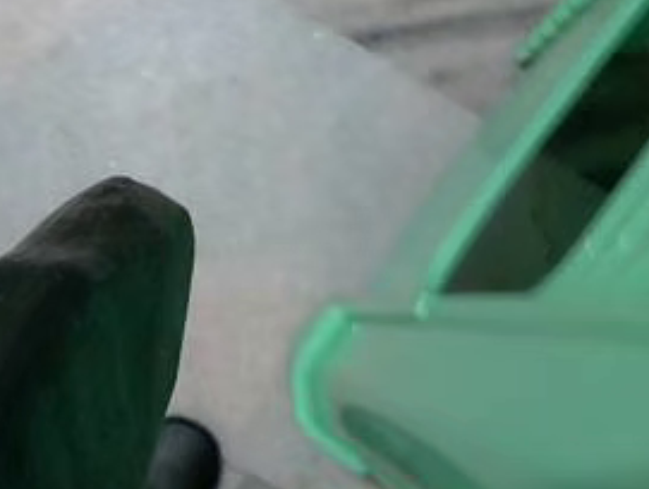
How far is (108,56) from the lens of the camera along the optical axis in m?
0.69

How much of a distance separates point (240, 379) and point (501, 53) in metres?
0.29

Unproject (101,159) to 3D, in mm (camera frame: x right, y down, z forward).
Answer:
(-150, -58, 686)

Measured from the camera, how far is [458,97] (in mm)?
698

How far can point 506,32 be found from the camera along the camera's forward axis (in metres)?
0.70

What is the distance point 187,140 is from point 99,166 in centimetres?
6.1

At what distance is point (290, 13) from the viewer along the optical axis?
697mm

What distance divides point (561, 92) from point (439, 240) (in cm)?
8.4

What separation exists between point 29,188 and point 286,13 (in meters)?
0.21

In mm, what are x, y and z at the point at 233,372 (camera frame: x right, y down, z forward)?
(-59, 85, 679)

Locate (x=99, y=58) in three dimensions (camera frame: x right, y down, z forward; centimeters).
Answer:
(-15.4, -12.9, 68.9)

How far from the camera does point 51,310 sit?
7.5cm

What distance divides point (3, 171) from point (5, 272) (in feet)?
2.08

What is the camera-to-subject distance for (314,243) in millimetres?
688

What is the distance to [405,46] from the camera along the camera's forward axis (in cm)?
69.9

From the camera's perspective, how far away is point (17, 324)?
7.3 centimetres

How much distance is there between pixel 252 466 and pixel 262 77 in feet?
0.87

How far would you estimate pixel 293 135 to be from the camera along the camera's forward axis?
69.2 cm
